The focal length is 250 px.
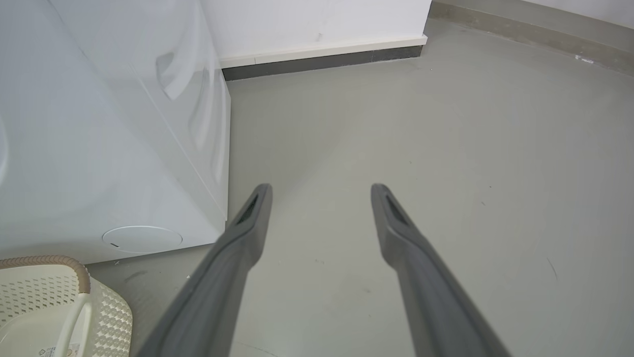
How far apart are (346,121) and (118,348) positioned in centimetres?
64.6

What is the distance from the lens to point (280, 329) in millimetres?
409

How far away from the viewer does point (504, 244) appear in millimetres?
481

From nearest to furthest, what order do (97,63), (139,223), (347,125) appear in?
1. (97,63)
2. (139,223)
3. (347,125)

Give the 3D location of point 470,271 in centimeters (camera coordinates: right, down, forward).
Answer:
(28.0, 17.0, 45.3)

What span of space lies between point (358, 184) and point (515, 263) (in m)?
0.334

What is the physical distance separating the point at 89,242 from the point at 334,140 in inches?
20.76

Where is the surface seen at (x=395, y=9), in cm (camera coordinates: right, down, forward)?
(23.6, -51.0, 74.4)

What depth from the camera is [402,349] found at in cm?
38.7

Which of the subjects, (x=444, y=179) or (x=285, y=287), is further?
(x=444, y=179)

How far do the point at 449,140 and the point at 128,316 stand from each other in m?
0.763

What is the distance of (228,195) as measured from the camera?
22.25 inches

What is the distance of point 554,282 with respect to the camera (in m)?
0.434

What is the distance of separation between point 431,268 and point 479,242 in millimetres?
511

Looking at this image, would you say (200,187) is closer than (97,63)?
No

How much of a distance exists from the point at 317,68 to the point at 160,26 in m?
0.588

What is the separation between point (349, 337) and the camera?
399mm

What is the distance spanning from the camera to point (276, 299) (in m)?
0.436

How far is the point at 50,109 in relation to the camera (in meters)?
0.204

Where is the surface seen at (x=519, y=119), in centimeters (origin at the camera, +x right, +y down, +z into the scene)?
(56.9, -16.6, 68.8)

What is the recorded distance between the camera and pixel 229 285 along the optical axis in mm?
70

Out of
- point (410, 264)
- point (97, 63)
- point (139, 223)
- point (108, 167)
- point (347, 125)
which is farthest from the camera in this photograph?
point (347, 125)

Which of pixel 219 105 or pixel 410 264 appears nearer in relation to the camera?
pixel 410 264
